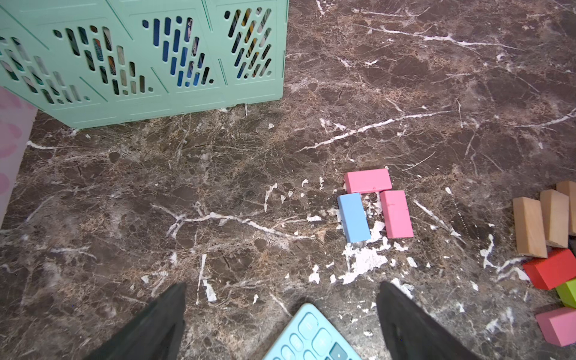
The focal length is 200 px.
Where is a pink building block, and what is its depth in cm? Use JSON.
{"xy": [393, 199], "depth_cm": 27.9}
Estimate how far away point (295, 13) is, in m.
0.395
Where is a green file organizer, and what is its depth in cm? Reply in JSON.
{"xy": [103, 61], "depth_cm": 22.4}
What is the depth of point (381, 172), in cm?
29.1
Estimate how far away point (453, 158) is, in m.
0.317
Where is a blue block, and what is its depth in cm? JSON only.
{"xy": [352, 214], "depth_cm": 27.2}
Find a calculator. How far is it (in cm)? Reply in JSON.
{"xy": [309, 340], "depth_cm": 23.0}
